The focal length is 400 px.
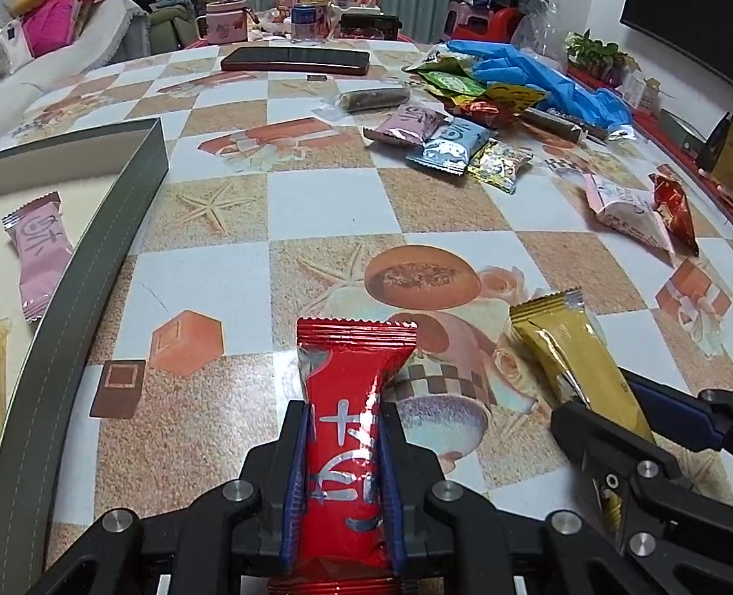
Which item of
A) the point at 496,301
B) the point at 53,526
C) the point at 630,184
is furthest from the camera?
the point at 630,184

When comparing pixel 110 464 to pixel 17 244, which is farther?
pixel 17 244

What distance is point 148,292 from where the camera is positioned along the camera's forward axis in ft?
0.50

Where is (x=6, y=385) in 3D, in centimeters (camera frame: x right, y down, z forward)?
(-14.5, 3.4, 10.8)

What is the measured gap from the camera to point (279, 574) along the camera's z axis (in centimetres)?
6.2

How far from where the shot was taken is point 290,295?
0.527 feet

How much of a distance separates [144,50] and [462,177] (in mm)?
2255

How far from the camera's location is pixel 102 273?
0.14 m

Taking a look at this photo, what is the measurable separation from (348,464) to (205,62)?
18.86 inches

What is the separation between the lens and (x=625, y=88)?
1.55 metres

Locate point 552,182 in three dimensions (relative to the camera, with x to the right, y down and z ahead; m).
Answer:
(0.133, -0.082, 0.254)

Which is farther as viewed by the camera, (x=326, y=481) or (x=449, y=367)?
(x=449, y=367)

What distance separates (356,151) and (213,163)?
0.299 feet

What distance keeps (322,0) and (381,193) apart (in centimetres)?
97.6

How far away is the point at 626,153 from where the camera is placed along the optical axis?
0.34 metres

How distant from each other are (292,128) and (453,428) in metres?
0.23

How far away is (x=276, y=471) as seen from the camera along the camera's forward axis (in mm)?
82

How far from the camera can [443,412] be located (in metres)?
0.13

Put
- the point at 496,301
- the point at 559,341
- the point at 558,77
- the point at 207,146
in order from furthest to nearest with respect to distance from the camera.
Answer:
1. the point at 558,77
2. the point at 207,146
3. the point at 496,301
4. the point at 559,341

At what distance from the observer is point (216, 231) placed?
0.18 m

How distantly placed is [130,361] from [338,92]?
11.44 inches

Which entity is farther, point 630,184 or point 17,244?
point 630,184

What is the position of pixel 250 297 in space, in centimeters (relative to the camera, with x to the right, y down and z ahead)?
(-4.8, 0.0, 15.8)
